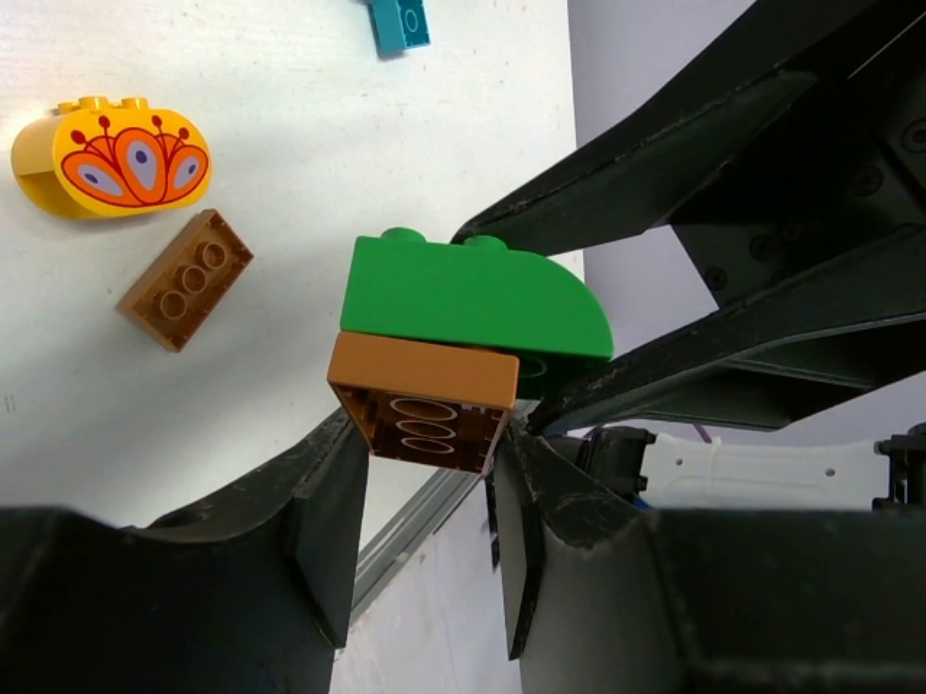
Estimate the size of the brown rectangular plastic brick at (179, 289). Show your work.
Physical size ≈ 6.4 cm
Opposite edges: (146, 330), (231, 229)
Size in the image = √((231 - 146)² + (330 - 229)²) = 132 px
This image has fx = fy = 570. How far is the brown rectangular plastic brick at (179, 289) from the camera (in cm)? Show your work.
Distance = focal length × physical size / size in the image = 570 × 6.4 / 132 = 27.6 cm
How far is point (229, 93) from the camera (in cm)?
28.1
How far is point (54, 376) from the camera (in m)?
0.23
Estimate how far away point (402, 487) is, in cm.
44.5
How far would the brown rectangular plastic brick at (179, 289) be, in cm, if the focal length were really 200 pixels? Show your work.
Distance = focal length × physical size / size in the image = 200 × 6.4 / 132 = 9.7 cm
